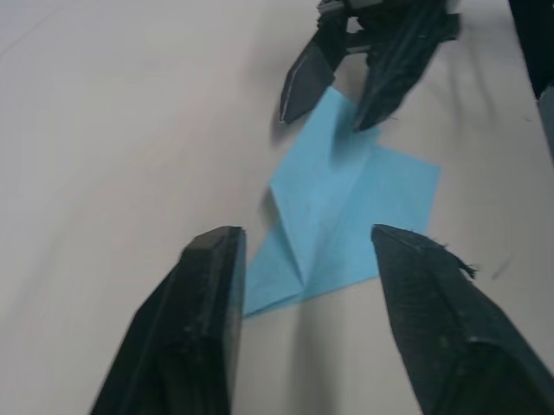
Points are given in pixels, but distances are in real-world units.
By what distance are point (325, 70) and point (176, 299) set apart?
17.5cm

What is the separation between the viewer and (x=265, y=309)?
14.9 centimetres

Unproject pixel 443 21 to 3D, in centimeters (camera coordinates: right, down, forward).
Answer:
(7.9, -8.8, 16.0)

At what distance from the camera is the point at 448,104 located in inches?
9.36

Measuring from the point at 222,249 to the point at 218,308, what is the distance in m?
0.017

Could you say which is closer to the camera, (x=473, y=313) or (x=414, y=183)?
(x=473, y=313)

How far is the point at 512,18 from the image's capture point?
30.7cm

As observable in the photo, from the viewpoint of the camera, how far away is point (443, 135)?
218mm

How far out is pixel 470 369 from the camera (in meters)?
0.058

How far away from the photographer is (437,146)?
21.1 cm

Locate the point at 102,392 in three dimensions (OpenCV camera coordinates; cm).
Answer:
(-2.8, 2.9, 5.3)

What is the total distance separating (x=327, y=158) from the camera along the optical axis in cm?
18.7

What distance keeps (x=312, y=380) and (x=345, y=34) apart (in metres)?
0.185

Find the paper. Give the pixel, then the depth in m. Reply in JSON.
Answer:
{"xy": [346, 190], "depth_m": 0.184}

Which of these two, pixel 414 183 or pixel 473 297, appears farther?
pixel 414 183

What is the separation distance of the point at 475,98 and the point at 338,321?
197 mm

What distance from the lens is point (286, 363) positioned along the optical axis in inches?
5.38
